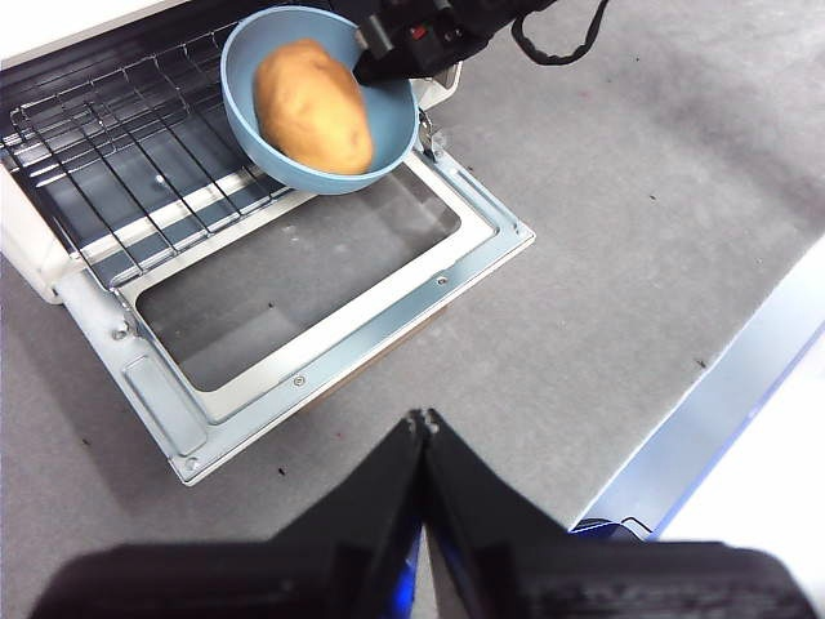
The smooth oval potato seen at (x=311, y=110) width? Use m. Around 0.072 metres.
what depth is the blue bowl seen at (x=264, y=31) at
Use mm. Around 369 millimetres.
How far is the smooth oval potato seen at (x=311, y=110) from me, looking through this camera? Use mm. Around 371 millimetres.
